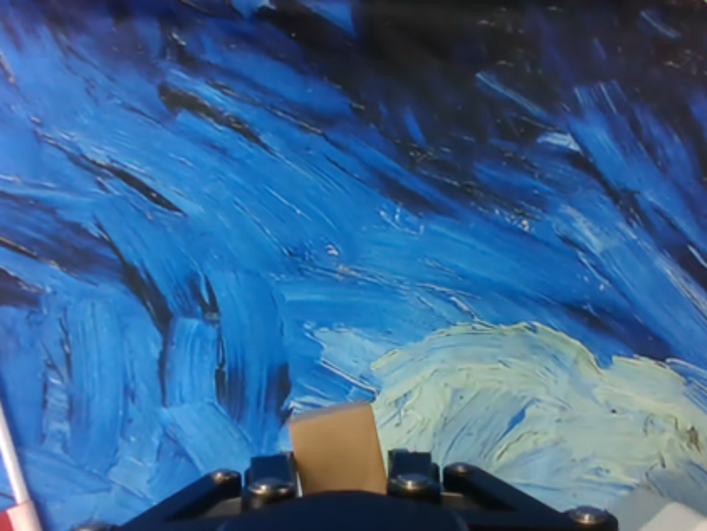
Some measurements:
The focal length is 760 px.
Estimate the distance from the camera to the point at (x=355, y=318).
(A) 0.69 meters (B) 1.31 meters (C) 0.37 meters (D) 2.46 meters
(C) 0.37 meters
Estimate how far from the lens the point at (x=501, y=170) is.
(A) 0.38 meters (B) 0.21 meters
(A) 0.38 meters
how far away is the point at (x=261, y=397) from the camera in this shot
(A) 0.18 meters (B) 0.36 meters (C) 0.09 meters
(B) 0.36 meters
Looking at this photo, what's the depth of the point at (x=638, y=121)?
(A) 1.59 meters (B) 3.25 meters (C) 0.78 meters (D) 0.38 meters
(D) 0.38 meters
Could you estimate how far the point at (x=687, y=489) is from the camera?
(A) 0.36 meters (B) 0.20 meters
(A) 0.36 meters
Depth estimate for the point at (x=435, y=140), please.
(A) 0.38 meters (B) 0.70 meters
(A) 0.38 meters
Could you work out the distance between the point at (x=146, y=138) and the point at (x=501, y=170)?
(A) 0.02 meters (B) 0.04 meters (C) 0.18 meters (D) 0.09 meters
(C) 0.18 meters
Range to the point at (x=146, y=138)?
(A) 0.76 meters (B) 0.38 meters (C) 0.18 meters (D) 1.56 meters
(B) 0.38 meters
